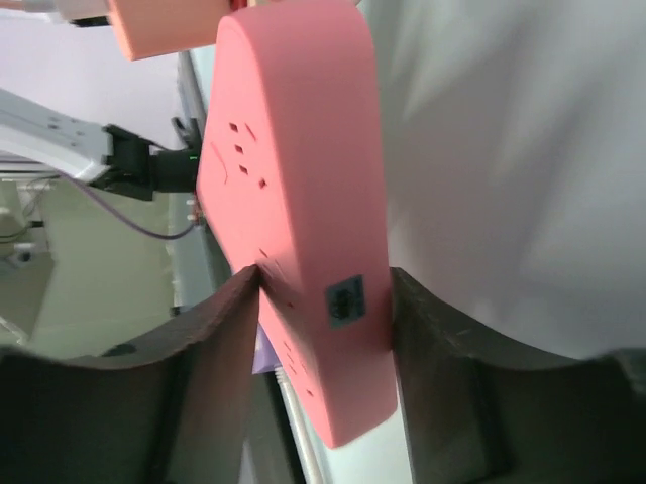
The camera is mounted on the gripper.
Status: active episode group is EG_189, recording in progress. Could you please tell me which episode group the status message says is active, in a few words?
EG_189
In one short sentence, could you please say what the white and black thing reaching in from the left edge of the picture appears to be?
It appears to be part of a robot arm.
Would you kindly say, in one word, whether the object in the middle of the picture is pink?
Yes
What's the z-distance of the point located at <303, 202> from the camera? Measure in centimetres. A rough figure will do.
Roughly 9 cm.
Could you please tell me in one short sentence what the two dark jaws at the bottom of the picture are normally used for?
They are used for gripping and holding objects.
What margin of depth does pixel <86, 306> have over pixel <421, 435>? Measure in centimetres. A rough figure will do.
Around 208 cm deeper.
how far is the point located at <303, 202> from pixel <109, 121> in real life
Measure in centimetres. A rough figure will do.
Around 89 cm, point to point.
